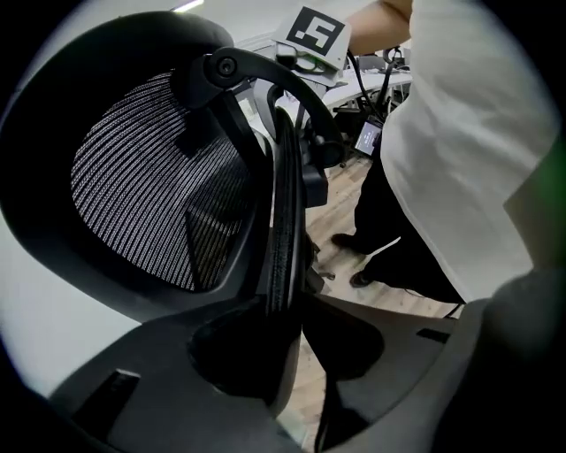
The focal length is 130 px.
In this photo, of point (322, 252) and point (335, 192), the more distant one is point (335, 192).
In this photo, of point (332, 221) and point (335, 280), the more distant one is point (332, 221).
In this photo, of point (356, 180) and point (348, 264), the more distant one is point (356, 180).
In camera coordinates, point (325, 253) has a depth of 117.0 cm.
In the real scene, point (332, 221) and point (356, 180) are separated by 62.1 cm, point to point.
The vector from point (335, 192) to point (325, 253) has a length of 71.1 cm.
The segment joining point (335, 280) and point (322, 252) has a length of 27.7 cm.
